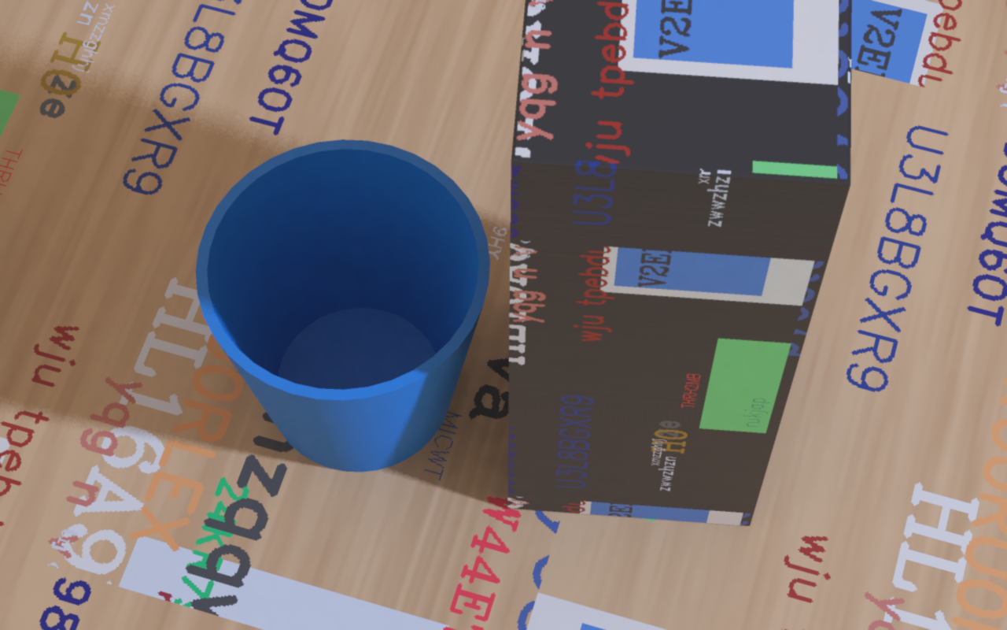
(1) Tell me how far into the scene the spot at x=616, y=365 sits, measured from the camera. Give it in inches. Round it.
Solution: 20 in.
(2) Tell me how far into the scene the box at x=668, y=245 sits, measured from the camera. Give it in inches. Round it.
Solution: 18 in.
(3) Tell me how far into the scene the spot at x=395, y=405 sits, measured from the camera. Give it in inches. Round it.
Solution: 22 in.
